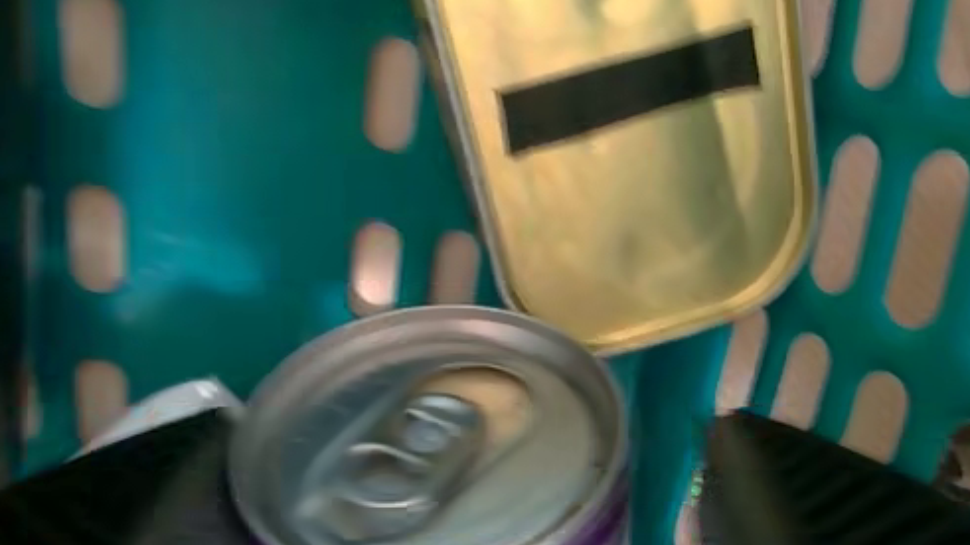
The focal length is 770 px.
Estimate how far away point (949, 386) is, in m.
0.11
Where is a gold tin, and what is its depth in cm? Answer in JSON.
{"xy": [619, 50], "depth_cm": 11.7}
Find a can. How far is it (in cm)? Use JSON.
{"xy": [429, 482], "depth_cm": 10.0}
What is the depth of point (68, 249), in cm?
15.4
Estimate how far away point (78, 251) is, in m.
0.15
